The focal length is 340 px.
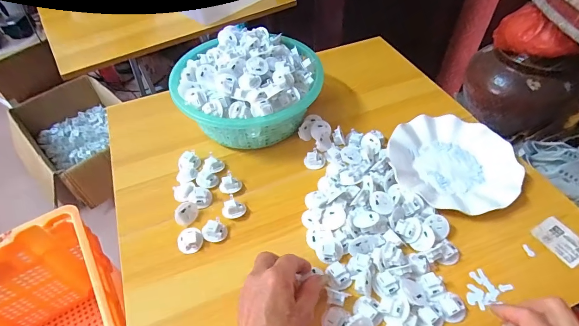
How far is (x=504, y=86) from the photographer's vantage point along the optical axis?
1.02 m

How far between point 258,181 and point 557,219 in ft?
1.36

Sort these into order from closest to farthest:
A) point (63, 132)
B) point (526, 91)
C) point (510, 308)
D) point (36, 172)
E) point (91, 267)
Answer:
point (510, 308)
point (91, 267)
point (526, 91)
point (36, 172)
point (63, 132)

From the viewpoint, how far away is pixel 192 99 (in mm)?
490

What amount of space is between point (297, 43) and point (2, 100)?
1200 mm

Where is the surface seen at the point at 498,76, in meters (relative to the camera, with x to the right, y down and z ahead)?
(0.616, -0.256, 1.010)

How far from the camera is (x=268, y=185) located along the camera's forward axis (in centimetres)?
51.3

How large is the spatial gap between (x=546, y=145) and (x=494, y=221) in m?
0.83

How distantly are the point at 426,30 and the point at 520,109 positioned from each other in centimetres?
45.3

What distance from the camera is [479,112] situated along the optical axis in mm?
1132

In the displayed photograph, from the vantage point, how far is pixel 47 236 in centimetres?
71.6

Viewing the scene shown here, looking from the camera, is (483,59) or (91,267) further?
(483,59)

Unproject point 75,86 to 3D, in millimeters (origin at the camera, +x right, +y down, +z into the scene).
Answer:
(-839, -300, 1318)

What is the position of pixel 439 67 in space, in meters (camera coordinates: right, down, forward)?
(0.589, -0.374, 1.341)

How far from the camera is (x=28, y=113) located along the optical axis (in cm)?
120.6

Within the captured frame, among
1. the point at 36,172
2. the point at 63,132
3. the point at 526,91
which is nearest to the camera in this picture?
the point at 526,91

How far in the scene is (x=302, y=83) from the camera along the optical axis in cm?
53.0

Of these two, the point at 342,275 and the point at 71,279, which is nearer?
the point at 342,275

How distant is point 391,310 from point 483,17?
3.736 ft

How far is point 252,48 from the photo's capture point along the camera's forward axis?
535mm

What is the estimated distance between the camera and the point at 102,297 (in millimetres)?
604

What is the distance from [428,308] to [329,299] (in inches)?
4.30

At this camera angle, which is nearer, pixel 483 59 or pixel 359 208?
pixel 359 208
